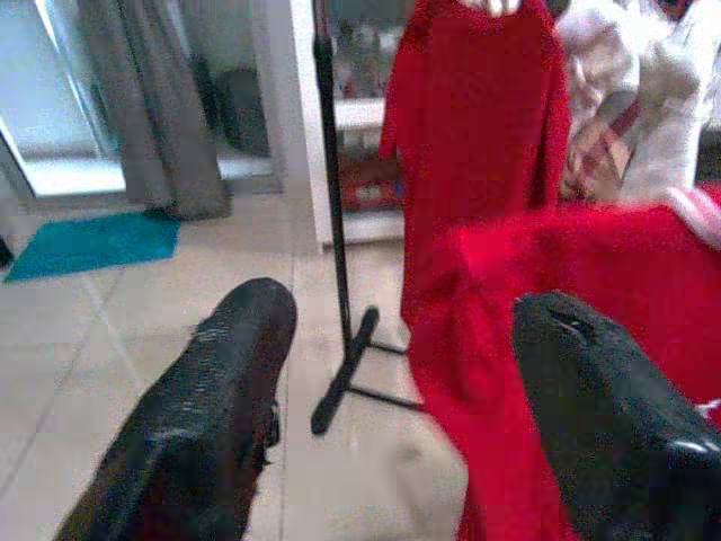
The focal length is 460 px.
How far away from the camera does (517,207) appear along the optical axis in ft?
1.84

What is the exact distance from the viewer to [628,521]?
63mm

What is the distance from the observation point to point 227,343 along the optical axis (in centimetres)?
7.3

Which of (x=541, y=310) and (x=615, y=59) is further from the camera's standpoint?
(x=615, y=59)

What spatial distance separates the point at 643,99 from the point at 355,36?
800 millimetres

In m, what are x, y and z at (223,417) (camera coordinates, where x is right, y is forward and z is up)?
(-0.019, 0.061, -0.019)

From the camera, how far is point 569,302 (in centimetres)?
8.4

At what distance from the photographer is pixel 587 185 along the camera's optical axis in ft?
1.67

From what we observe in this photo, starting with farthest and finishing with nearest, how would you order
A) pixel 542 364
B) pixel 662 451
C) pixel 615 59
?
pixel 615 59, pixel 542 364, pixel 662 451

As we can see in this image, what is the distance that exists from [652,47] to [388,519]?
0.82 m

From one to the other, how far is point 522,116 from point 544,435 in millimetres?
519

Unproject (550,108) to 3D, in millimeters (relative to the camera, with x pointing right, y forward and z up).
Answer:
(204, 498, 178)

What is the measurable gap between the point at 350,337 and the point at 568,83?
66.6cm

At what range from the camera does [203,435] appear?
0.190ft

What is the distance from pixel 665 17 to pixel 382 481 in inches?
33.13

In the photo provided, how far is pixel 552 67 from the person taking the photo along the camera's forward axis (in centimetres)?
48.1

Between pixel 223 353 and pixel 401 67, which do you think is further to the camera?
pixel 401 67

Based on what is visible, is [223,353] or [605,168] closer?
[223,353]

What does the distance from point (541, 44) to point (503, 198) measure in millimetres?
180

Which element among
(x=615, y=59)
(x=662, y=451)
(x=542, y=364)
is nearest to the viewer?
(x=662, y=451)

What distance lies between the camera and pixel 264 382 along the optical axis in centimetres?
7.7

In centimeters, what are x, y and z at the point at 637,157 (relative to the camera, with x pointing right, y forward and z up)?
(29.3, 48.8, 12.2)

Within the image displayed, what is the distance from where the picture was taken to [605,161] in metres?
0.49
